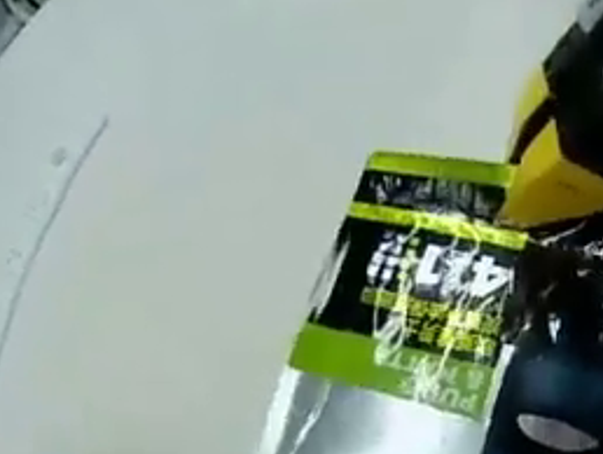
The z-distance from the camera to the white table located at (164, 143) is 29.1cm.
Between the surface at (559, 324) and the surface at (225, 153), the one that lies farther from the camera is the surface at (225, 153).
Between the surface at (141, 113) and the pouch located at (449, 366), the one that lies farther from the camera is the surface at (141, 113).
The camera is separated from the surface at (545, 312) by 14.8cm.
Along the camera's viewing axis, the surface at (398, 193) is 19.7cm out.
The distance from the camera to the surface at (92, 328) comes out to 24.6cm.
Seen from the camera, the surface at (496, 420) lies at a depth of 13.7cm.
